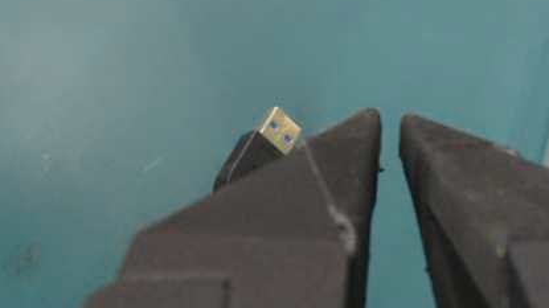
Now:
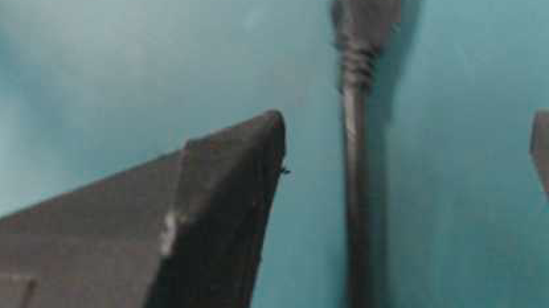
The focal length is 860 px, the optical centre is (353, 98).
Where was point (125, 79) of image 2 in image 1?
[37, 189]
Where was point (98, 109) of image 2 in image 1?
[5, 205]
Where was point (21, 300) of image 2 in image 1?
on the gripper
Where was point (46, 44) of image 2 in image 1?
out of view
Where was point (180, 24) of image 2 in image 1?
[101, 160]
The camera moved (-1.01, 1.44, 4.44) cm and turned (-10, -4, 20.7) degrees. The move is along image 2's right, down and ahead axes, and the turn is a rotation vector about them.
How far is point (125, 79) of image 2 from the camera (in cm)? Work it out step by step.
Match in image 1: (37, 189)
Lens distortion: small
With the camera's turn undone = (37, 189) rotated by (10, 4, -20.7) degrees = (130, 133)
Shift in y = 133 − 79 = 54 px
Pixels from centre = 133 − 98 = 35 px
Depth = (focal length × move down − pixels from centre × move ahead) / shift = (860 × 1.44 − 35 × 4.44) / 54 = (1238.4 − 155.4) / 54 = 1083 / 54 = 20.1 cm
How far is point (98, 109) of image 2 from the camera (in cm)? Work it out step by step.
Match in image 1: (5, 205)
Lens distortion: small
With the camera's turn undone = (5, 205) rotated by (10, 4, -20.7) degrees = (108, 158)
Shift in y = 158 − 109 = 49 px
Pixels from centre = 158 − 98 = 60 px
Depth = (focal length × move down − pixels from centre × move ahead) / shift = (860 × 1.44 − 60 × 4.44) / 49 = (1238.4 − 266.4) / 49 = 972 / 49 = 19.8 cm
